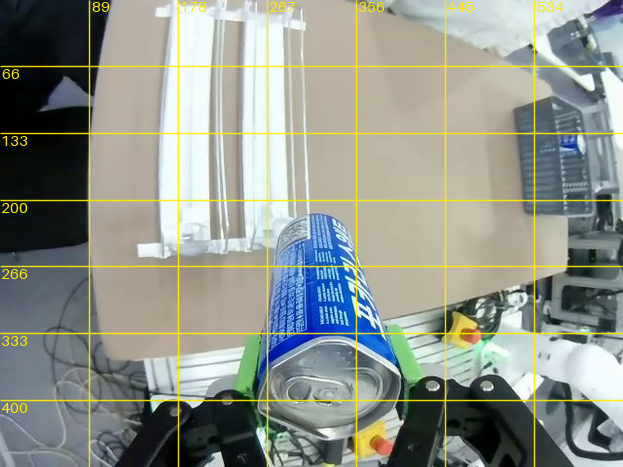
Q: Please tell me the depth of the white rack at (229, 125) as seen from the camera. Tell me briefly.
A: Depth: 47.6 centimeters.
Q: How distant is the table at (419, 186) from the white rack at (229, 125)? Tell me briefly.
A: Roughly 35.9 centimeters in a straight line.
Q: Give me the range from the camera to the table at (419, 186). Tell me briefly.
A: The camera is 63.3 centimeters from the table at (419, 186).
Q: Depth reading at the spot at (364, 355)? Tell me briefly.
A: Approximately 11.1 centimeters.
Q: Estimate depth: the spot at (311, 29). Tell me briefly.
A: Depth: 52.3 centimeters.
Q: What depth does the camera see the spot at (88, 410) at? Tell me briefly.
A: 113.5 centimeters.
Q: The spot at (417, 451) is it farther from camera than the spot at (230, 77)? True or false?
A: False.
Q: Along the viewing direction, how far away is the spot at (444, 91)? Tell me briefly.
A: Around 65.6 centimeters.
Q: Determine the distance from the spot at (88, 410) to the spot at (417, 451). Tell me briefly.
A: Around 156.3 centimeters.
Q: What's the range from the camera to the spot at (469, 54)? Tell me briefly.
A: It's 69.4 centimeters away.
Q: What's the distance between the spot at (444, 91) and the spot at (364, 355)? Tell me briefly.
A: Close to 70.4 centimeters.
